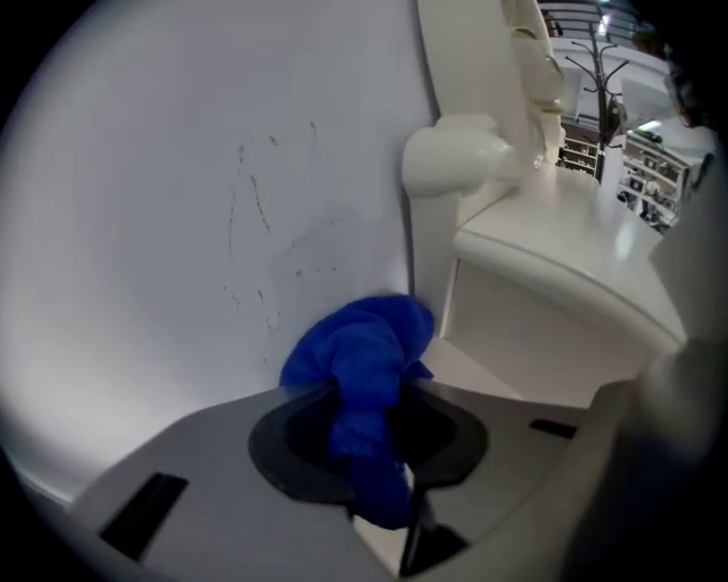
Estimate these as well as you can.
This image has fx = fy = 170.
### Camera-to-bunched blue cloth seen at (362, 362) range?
8.1 centimetres

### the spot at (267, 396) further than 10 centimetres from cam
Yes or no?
no

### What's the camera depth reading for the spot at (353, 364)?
8.1 centimetres

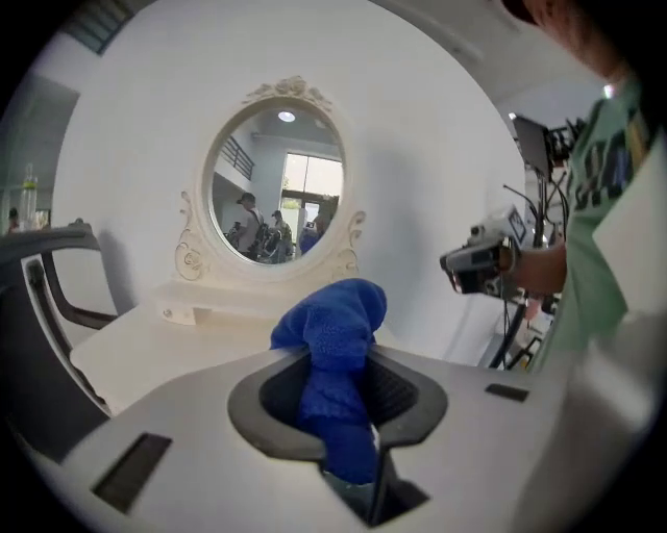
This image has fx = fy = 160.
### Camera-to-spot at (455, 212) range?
63.0 centimetres

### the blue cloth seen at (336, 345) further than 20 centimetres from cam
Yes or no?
no

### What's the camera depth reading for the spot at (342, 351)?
7.6 centimetres

